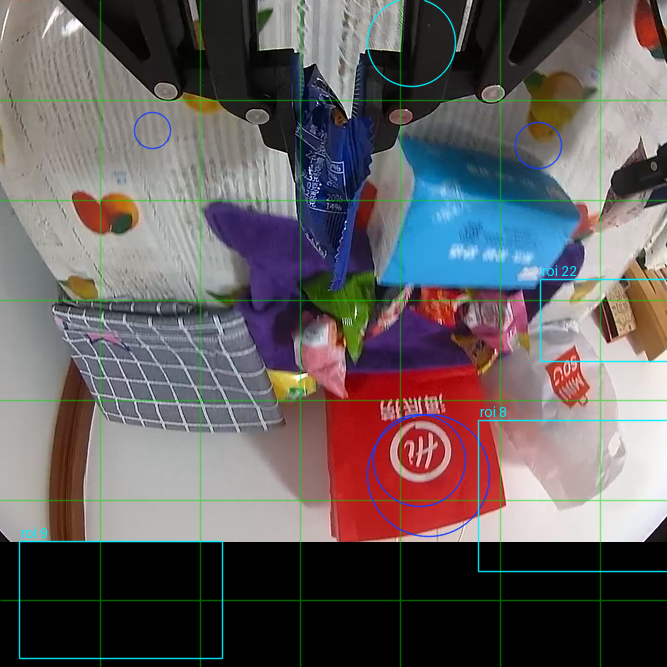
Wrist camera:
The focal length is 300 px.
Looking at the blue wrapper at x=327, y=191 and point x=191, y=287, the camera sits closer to the blue wrapper at x=327, y=191.
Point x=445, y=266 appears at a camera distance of 19 cm.
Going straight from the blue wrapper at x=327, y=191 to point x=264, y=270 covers 15 cm.
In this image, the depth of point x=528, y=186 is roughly 18 cm.
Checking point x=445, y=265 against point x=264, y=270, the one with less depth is point x=445, y=265.
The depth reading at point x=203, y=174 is 20 cm.
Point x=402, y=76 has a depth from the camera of 6 cm.
